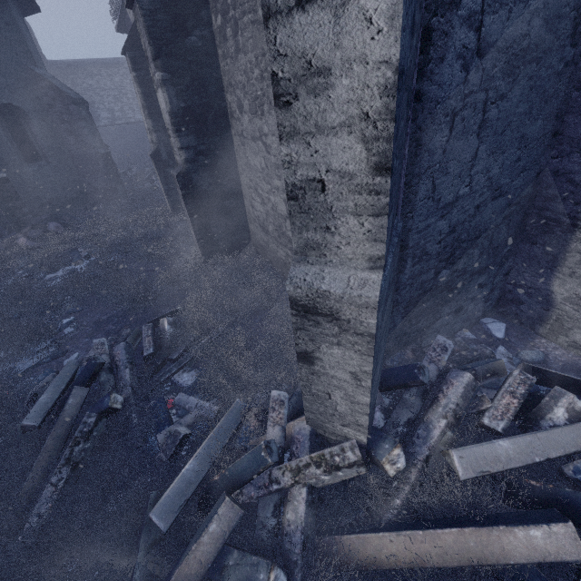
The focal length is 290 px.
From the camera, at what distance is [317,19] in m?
1.26

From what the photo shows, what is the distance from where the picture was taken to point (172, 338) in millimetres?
4648

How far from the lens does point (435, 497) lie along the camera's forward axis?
250 cm

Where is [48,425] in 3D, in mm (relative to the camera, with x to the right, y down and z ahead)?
(-3053, 1701, 3666)

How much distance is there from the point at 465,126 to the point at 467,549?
338 cm

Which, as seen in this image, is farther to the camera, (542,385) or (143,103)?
(143,103)

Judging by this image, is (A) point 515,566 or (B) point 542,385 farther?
(B) point 542,385

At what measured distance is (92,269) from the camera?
7.16 metres

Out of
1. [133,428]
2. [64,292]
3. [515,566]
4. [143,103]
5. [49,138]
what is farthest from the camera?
[49,138]

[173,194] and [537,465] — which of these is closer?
[537,465]

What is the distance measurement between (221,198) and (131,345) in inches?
135

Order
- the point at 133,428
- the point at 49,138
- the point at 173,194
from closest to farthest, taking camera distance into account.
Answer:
the point at 133,428 < the point at 173,194 < the point at 49,138

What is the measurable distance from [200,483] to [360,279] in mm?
2434

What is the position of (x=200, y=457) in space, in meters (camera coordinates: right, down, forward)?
(-0.89, 1.64, 2.86)

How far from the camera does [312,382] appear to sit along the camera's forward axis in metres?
2.46

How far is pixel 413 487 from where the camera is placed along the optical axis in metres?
2.60

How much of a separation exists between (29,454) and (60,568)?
1.24m

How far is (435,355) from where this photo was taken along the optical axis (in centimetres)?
348

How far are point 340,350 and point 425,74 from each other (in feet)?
7.03

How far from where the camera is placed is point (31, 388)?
13.2 ft

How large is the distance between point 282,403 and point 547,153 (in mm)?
4249

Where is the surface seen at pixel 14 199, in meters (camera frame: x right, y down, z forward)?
(-8.66, -2.86, 9.10)

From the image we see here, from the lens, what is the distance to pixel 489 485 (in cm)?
249
